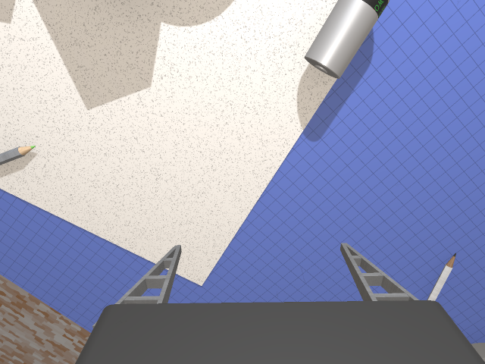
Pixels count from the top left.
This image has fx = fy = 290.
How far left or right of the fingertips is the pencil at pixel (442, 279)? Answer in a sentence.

The lateral offset of the pencil at pixel (442, 279) from the gripper fingertips is 8.0 inches right.

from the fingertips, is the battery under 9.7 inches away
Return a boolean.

True

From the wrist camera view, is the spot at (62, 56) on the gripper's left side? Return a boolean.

True

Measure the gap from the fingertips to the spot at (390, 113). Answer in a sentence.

The gap from the gripper tips to the spot at (390, 113) is around 7.1 inches.

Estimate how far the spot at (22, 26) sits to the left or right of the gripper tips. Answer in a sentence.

Lining my fingers up with the spot at (22, 26) takes a sideways move of 7.6 inches left.

